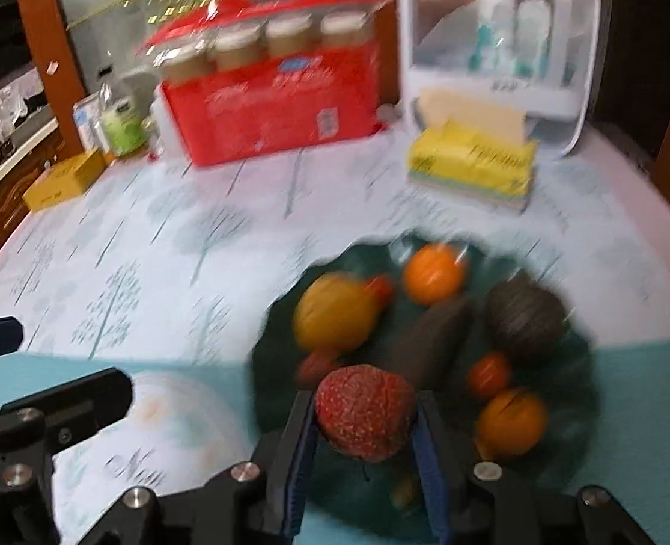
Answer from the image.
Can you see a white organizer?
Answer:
yes
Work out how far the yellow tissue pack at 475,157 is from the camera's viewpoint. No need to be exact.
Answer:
About 14 inches.
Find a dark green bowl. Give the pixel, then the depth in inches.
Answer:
580,373, 8 inches
